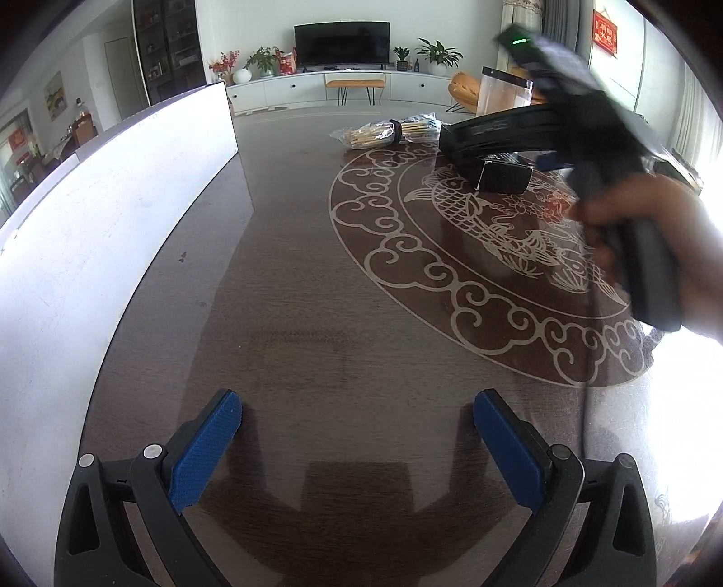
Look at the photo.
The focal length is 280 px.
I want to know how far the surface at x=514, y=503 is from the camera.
Approx. 8.5 cm
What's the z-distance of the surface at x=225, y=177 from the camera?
Approx. 24.8 cm
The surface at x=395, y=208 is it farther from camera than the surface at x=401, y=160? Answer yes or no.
No
